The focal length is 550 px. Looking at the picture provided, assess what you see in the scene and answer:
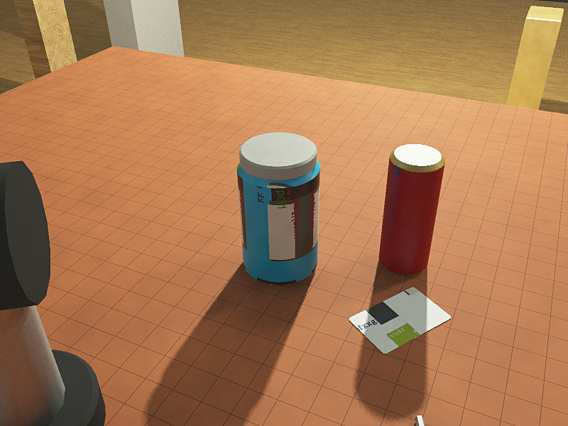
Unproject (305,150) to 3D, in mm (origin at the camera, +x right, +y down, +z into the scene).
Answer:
(21, -59, 521)

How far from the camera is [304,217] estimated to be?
1.747ft

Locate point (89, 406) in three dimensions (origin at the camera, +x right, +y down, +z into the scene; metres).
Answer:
(-0.147, 0.146, 0.414)

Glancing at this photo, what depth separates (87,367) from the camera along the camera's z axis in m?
0.45

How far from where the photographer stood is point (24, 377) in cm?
36.9

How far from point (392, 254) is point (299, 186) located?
0.450 ft

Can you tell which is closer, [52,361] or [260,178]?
[52,361]

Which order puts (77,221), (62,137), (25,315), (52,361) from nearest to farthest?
(25,315) < (52,361) < (77,221) < (62,137)

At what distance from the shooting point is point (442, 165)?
0.52m

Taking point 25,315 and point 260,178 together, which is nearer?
point 25,315

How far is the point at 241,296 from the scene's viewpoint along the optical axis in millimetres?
563

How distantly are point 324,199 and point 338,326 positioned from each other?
0.23m

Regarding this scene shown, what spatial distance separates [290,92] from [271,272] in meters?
0.55

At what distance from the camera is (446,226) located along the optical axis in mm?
662

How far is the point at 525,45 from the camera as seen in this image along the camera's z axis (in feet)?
6.57

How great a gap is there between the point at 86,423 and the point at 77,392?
1.15 inches

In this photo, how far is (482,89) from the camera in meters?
2.65
